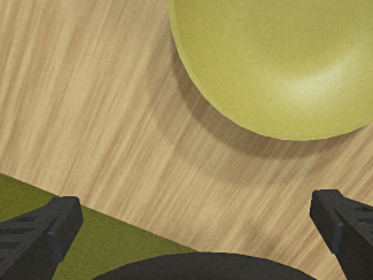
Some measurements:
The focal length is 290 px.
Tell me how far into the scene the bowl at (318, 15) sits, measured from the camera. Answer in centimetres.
I'd estimate 16.9 cm.
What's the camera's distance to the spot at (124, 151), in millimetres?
That's 212 mm.
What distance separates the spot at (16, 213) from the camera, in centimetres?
Somewhere near 121.7 cm.
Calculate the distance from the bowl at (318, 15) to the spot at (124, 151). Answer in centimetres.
Roughly 15.2 cm in a straight line.
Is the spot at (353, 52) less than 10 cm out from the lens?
no
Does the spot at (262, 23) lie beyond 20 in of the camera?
no
